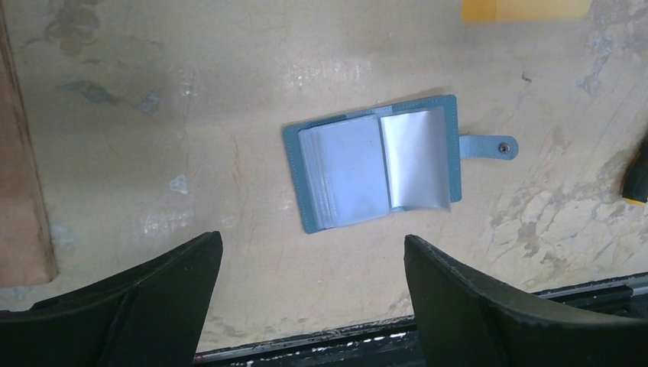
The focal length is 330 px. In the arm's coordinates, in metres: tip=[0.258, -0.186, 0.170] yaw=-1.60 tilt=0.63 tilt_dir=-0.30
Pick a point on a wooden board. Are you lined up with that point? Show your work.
Wooden board: pixel (27, 264)
Going straight down, the gripper lands at: (286, 171)
Gap right in the image: about -0.212 m
Gap up in the image: about -0.067 m
Image right, in the arm's axes = (cos(yaw), sin(yaw)) = (cos(-1.60), sin(-1.60)) = (-0.029, -1.000)
Image up, in the arm's axes = (-sin(yaw), cos(yaw)) = (1.000, -0.029)
Move = gap right * image right + gap up * image up = -0.212 * (-0.029, -1.000) + (-0.067) * (1.000, -0.029) = (-0.061, 0.214) m
New position = tip + move = (0.258, -0.186) + (-0.061, 0.214) = (0.197, 0.028) m
Distance to move = sqrt((-0.061)^2 + 0.214^2) = 0.223 m
Lined up (within 0.02 m)? 0.223 >= 0.02, so no
